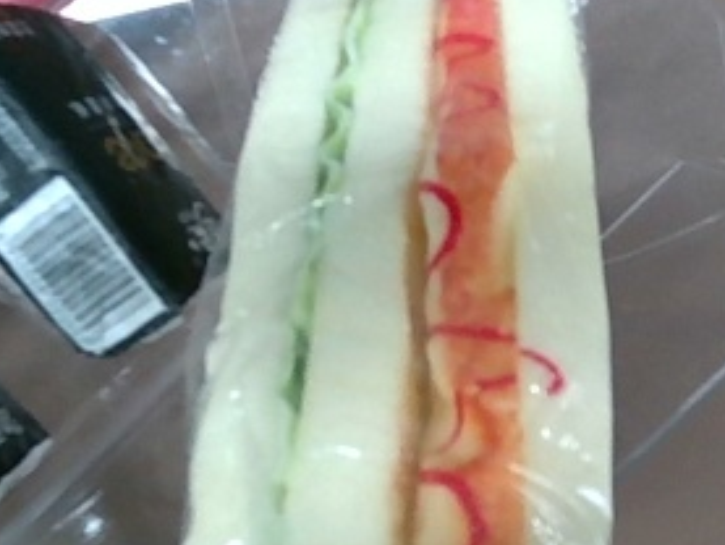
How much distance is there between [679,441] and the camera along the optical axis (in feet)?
1.127

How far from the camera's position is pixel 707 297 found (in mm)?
335

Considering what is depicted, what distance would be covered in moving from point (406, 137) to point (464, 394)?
43mm

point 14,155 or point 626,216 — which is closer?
point 14,155

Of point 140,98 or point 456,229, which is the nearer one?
point 456,229

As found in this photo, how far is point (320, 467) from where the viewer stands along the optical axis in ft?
0.357

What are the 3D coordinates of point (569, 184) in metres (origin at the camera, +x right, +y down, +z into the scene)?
(0.028, -0.012, 0.133)

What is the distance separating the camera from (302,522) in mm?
107

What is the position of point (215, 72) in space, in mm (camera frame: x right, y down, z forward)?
(-46, -63, 330)

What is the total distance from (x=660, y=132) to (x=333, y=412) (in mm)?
247

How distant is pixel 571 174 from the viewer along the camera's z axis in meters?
0.135

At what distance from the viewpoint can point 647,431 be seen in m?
0.343

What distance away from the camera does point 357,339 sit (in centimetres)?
11.7

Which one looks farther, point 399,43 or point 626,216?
point 626,216

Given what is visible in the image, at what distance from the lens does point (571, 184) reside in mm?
133

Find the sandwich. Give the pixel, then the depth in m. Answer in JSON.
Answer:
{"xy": [406, 373], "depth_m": 0.115}

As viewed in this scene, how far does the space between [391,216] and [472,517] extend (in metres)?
0.042
